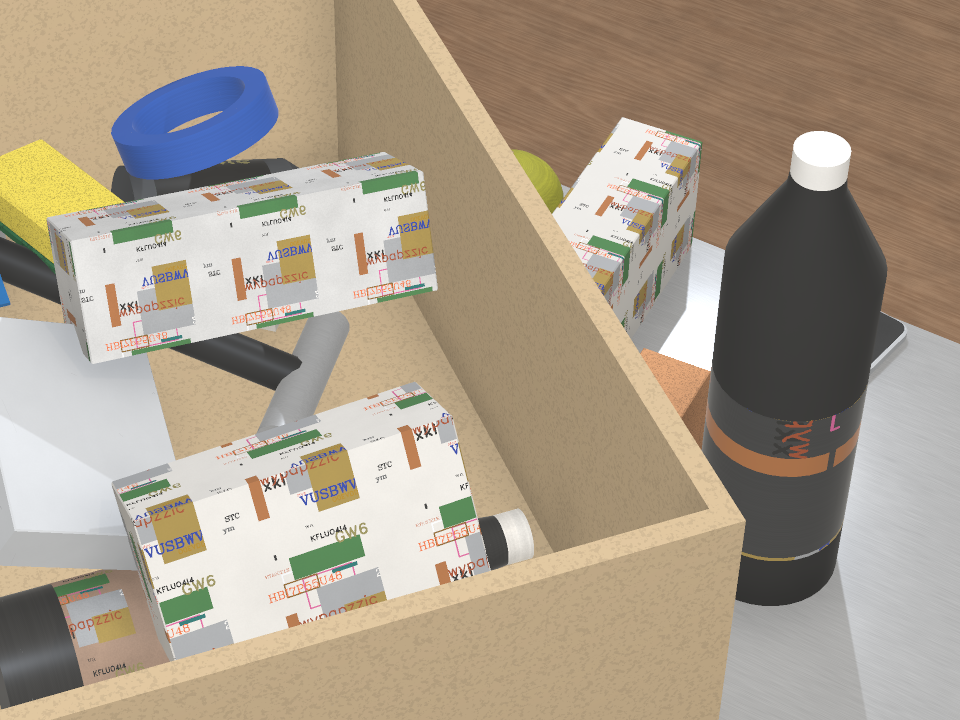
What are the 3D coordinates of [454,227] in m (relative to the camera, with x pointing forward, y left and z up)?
(1.516, 0.016, 0.081)

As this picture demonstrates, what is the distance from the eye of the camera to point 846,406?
1360 mm

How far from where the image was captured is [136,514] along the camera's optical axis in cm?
124.8

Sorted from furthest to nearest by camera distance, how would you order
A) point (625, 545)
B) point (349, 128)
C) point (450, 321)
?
point (349, 128) → point (450, 321) → point (625, 545)

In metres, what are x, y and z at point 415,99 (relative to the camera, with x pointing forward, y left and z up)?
(1.528, 0.040, 0.161)

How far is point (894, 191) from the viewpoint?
3.191m

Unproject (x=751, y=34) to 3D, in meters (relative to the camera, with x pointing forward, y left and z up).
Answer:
(3.433, -0.378, 0.453)

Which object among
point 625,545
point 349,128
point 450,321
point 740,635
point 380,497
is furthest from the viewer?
point 349,128

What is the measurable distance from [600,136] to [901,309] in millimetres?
488

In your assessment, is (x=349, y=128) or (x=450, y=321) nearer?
(x=450, y=321)

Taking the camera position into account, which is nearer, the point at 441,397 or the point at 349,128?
the point at 441,397

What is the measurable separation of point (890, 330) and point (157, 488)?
0.566 meters

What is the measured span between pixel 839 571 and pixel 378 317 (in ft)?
1.169

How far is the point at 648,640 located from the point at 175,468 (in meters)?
0.264

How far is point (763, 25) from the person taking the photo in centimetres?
344.8

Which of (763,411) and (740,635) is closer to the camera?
(763,411)

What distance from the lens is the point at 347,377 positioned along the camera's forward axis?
1.591 meters

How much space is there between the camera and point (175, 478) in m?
1.283

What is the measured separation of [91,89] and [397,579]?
0.494m

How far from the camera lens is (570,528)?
144.1 centimetres

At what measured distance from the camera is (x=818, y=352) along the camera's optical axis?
1319 mm

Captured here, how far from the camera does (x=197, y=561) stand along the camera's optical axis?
1.255 m

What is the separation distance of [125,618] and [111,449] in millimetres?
92
